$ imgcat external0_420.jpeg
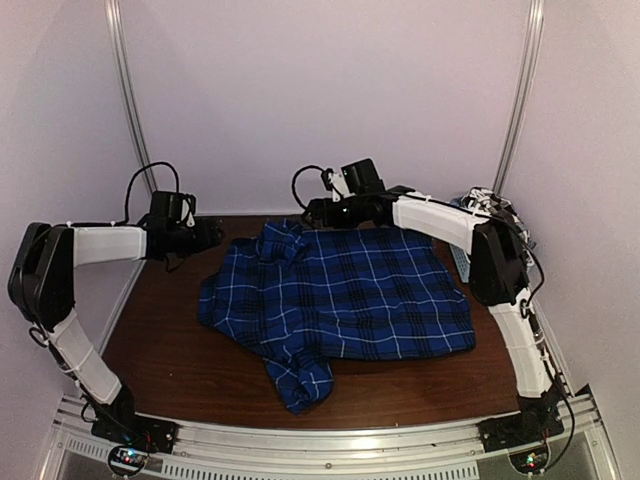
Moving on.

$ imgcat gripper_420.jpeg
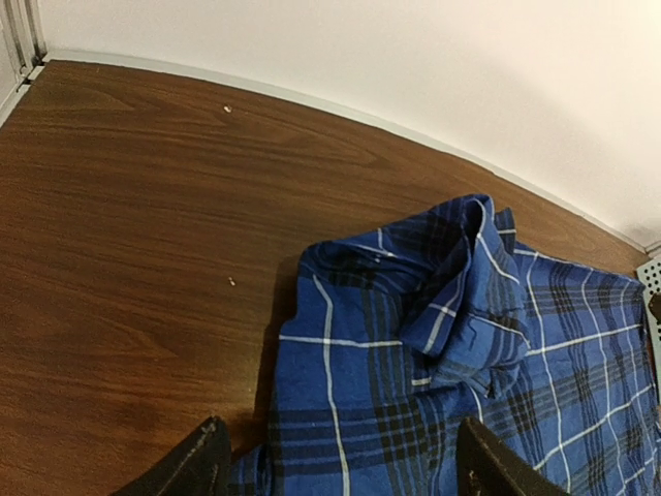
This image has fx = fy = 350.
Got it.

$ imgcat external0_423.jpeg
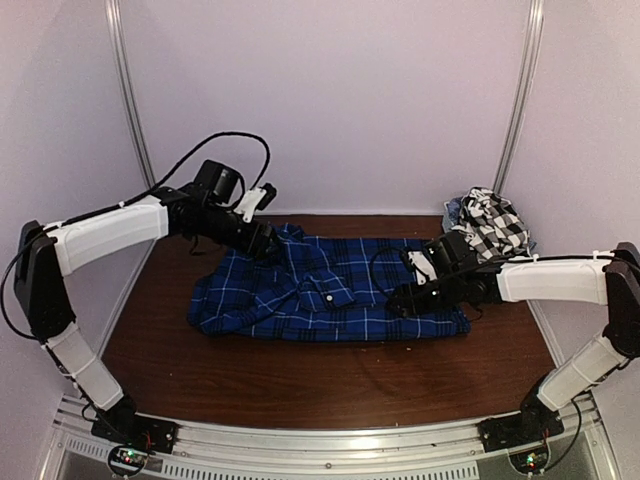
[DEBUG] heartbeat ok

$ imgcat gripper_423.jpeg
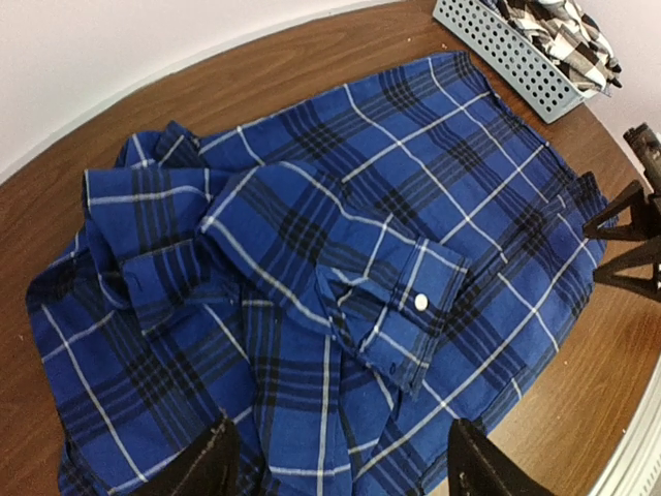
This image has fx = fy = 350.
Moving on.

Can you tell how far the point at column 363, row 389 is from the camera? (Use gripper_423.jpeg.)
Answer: Close to 0.244 m.
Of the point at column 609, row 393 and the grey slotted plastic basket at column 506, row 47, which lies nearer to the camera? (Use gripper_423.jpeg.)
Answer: I'd say the point at column 609, row 393.
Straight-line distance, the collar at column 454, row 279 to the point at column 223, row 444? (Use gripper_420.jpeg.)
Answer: 0.178 m or so.
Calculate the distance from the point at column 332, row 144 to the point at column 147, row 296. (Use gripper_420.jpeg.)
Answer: That's roughly 0.204 m.
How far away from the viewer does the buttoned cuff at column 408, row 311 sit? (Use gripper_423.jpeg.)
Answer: About 0.279 m from the camera.
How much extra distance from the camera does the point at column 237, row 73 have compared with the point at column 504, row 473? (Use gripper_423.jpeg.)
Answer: 0.301 m more distance.
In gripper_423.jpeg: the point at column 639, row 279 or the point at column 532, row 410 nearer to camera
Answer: The point at column 639, row 279.
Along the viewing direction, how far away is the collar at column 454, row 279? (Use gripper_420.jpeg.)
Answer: Looks like 0.223 m.
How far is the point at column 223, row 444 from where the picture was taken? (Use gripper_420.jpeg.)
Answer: Roughly 0.089 m.
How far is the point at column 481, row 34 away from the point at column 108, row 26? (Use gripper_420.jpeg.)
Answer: Roughly 0.361 m in a straight line.
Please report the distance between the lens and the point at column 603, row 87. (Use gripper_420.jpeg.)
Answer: About 0.287 m.
